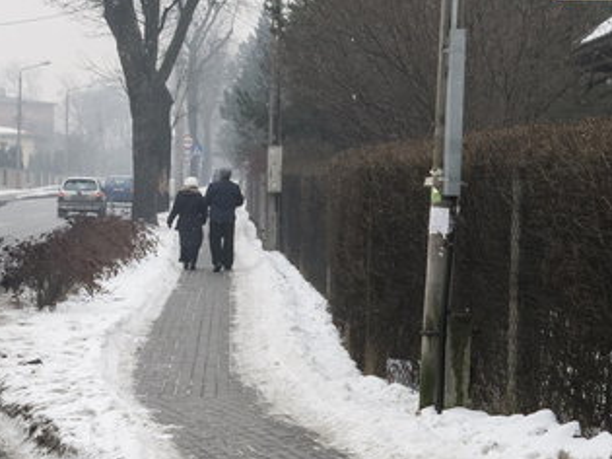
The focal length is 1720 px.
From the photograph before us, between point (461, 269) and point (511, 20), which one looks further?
point (511, 20)

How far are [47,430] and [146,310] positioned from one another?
32.7ft

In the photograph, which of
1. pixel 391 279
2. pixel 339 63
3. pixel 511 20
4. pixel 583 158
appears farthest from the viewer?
pixel 339 63

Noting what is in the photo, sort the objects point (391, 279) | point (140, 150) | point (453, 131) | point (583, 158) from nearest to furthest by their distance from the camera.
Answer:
1. point (583, 158)
2. point (453, 131)
3. point (391, 279)
4. point (140, 150)

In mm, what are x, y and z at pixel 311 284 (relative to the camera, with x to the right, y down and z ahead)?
(92, 860, 26708)

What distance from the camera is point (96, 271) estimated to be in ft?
76.7

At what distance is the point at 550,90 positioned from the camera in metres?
25.5

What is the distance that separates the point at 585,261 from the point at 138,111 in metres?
40.3

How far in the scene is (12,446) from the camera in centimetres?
1158

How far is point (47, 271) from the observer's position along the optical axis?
2133cm

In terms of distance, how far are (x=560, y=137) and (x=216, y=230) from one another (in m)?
19.9

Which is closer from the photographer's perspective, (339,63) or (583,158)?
(583,158)

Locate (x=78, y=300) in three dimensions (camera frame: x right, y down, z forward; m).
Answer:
(-2.82, 0.88, 21.37)

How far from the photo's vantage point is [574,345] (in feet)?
32.4

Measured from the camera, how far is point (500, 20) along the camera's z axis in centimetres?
2415

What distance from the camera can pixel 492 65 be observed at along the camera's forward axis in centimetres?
2376

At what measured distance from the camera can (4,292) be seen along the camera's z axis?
2371 cm

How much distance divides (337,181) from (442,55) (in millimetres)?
7149

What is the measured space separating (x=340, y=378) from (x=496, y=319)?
3.02 metres

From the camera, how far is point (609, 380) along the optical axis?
31.4 feet

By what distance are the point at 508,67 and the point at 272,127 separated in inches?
459

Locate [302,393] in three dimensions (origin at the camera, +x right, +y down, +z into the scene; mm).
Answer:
(-30, 1302, 13638)

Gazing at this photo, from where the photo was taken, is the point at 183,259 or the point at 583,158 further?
the point at 183,259
